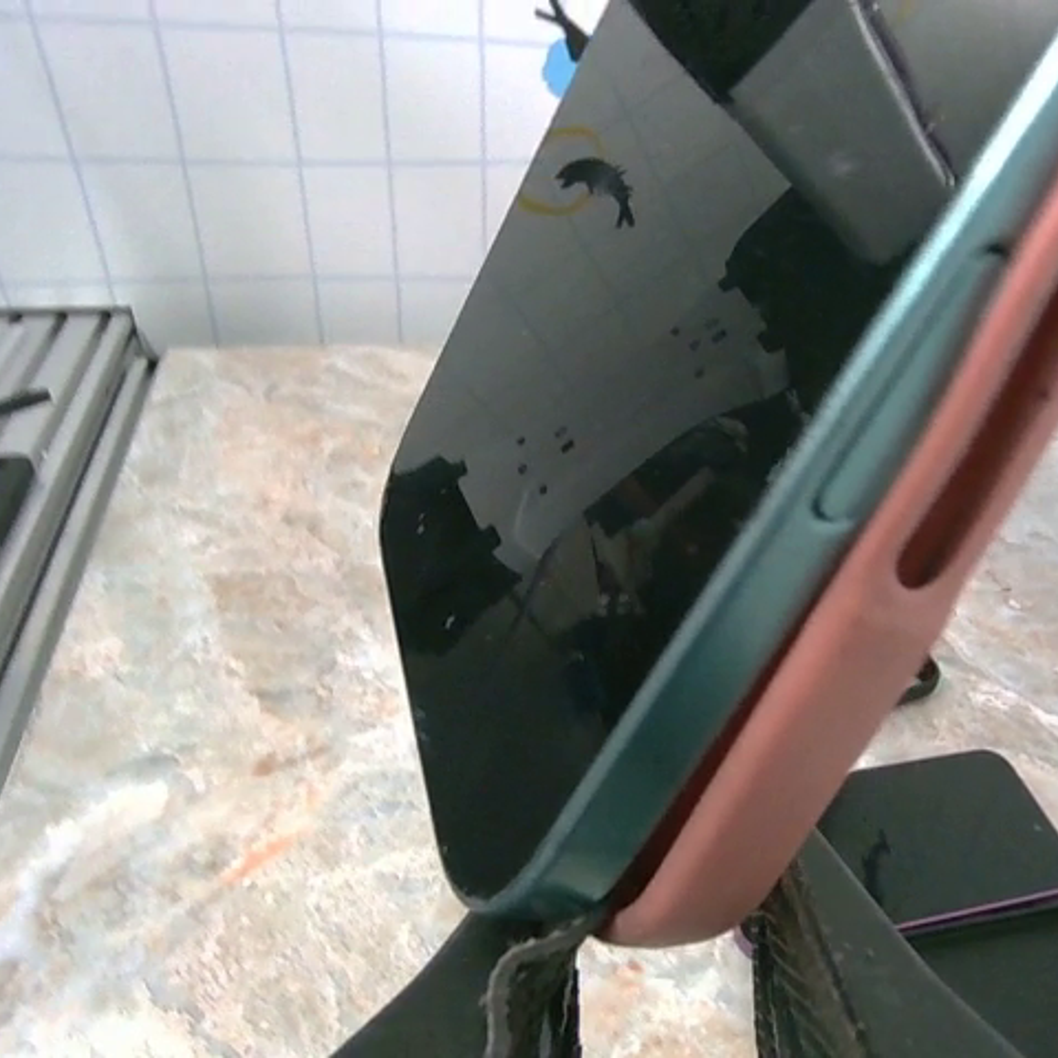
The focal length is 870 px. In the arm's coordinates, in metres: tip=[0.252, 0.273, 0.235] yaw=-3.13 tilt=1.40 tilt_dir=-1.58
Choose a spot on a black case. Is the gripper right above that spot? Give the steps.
Black case: at (1043, 979)
Spot straight below the gripper: below the picture
Error right in the picture ≈ 0.162 m
Error up in the picture ≈ 0.103 m
Picture right, in the arm's axes = (cos(yaw), sin(yaw)) = (cos(-3.13), sin(-3.13)) = (-1.000, -0.012)
Picture up, in the arm's axes = (-sin(yaw), cos(yaw)) = (0.012, -1.000)
Move = error right * picture right + error up * picture up = 0.162 * (-1.000, -0.012) + 0.103 * (0.012, -1.000) = (-0.161, -0.105) m
New position = tip + move = (0.252, 0.273) + (-0.161, -0.105) = (0.091, 0.168) m
Distance to move = sqrt((-0.161)^2 + (-0.105)^2) = 0.192 m
Lined up (within 0.02 m)? 0.192 >= 0.02, so no
